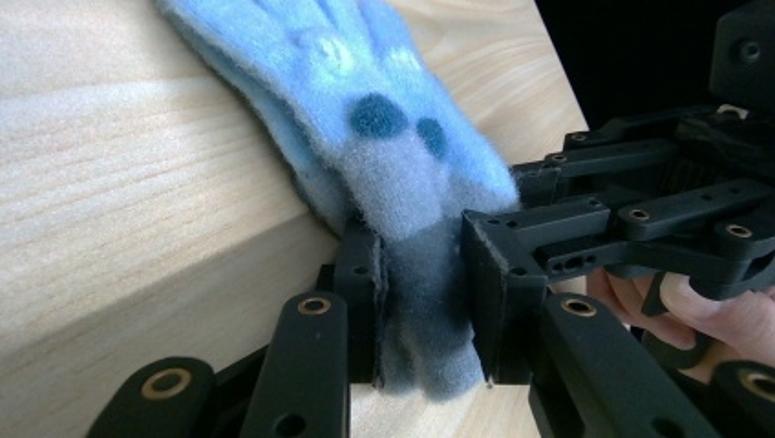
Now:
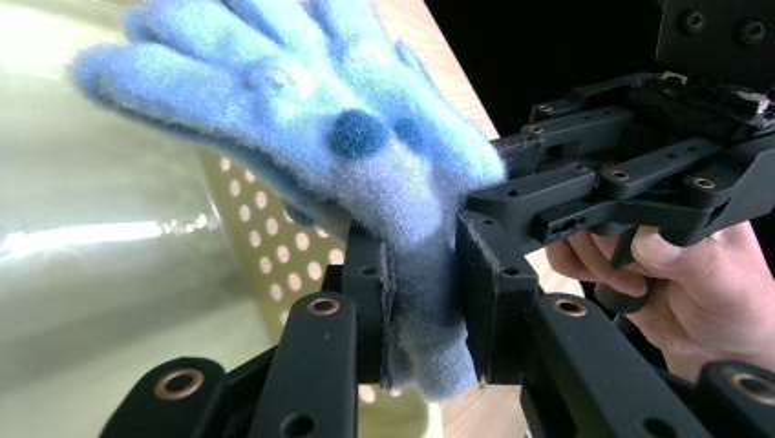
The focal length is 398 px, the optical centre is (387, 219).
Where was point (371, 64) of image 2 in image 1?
moved
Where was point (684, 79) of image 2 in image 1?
moved
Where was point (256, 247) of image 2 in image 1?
out of view
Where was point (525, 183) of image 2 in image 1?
moved
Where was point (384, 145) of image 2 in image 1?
moved
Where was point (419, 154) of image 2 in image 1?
moved
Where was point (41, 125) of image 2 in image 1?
out of view
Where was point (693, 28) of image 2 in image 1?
moved
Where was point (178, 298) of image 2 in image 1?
out of view
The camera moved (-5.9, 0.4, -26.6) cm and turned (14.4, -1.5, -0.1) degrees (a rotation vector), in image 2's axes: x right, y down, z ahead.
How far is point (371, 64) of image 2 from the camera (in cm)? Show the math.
Same point in image 1: it moved, so can't triangulate
Estimated depth ≈ 9.5 cm
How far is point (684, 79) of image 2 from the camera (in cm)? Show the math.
Same point in image 1: it moved, so can't triangulate
Estimated depth ≈ 16.2 cm
